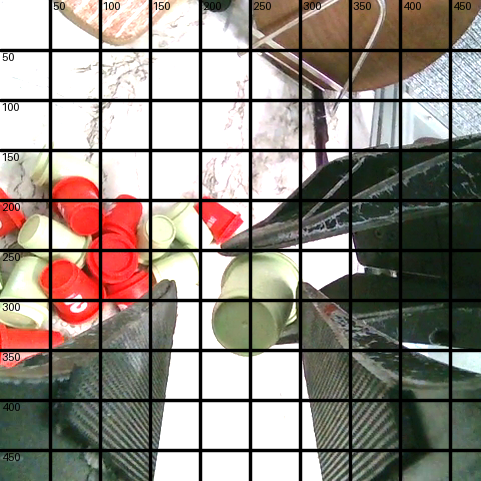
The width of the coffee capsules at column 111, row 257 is 0.036 m.
